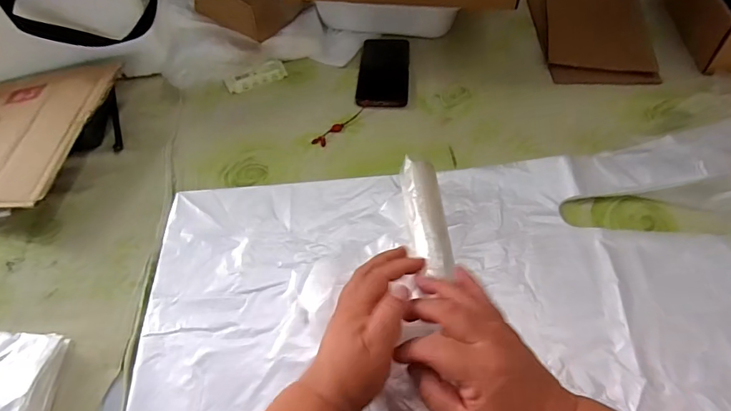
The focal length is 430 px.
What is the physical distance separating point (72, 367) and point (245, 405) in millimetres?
186

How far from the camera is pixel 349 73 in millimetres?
684

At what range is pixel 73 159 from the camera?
0.58 metres

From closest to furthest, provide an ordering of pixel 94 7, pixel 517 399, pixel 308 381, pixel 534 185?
1. pixel 517 399
2. pixel 308 381
3. pixel 534 185
4. pixel 94 7

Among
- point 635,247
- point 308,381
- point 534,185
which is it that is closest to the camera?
point 308,381

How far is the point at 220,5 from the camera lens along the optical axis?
639 mm

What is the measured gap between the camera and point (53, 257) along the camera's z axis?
516 mm

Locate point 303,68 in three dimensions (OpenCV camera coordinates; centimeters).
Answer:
(-10.0, -22.2, 70.3)

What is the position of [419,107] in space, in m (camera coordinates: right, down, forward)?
(0.078, -0.143, 0.634)

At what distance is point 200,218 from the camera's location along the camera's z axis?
1.730 feet

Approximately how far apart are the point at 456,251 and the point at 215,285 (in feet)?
0.88

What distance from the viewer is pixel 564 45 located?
2.249 ft

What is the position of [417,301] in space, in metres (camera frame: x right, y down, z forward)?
(0.043, 0.079, 0.355)

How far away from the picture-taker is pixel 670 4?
2.342 ft

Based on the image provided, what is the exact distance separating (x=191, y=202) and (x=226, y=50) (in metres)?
0.27

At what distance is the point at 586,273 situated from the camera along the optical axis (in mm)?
462

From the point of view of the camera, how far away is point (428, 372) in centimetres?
34.4

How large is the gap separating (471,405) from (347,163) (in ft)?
1.12

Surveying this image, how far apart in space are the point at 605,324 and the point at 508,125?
0.952 feet

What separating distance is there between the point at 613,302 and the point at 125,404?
0.49 meters

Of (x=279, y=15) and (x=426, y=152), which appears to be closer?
(x=426, y=152)

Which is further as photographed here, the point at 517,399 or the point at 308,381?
the point at 308,381

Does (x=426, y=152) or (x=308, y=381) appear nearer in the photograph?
(x=308, y=381)
